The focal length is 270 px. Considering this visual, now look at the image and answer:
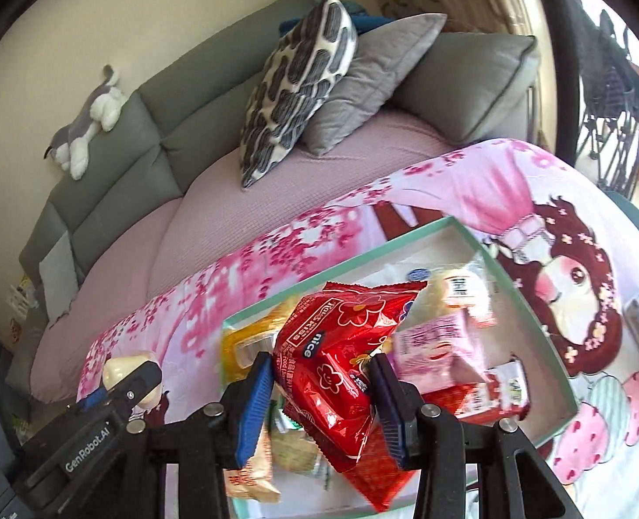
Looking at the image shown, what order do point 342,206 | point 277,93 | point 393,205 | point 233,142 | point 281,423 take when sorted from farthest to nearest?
point 233,142
point 277,93
point 342,206
point 393,205
point 281,423

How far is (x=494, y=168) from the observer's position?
31.4 centimetres

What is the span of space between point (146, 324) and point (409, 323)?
46.3 cm

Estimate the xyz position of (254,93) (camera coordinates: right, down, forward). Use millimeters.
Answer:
(-133, -352, 479)

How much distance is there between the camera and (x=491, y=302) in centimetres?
20.1

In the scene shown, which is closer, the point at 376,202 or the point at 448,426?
the point at 448,426

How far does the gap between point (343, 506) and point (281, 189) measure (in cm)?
47.6

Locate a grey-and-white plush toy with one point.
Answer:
(88, 119)

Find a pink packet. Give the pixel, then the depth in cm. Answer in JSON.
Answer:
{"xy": [440, 342], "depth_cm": 14.9}

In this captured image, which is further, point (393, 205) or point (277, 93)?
point (277, 93)

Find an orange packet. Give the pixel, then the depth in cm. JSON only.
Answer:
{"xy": [243, 344], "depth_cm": 21.5}

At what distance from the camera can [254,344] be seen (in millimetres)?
210

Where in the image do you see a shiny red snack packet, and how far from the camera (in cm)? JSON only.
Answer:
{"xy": [336, 355], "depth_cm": 9.4}

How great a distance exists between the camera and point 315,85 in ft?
1.327

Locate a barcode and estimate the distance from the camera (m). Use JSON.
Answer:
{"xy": [460, 287], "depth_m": 0.186}

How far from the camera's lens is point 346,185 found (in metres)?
0.427

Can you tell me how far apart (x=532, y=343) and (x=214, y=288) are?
1.355 feet

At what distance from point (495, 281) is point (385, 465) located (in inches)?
7.19

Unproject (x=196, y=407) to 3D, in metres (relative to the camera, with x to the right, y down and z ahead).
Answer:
(-0.154, 0.179, 0.270)

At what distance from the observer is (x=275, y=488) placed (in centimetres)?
14.8

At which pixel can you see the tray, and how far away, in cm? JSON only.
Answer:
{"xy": [528, 311], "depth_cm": 16.8}

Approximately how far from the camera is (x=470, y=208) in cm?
29.1

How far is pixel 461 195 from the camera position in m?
0.308
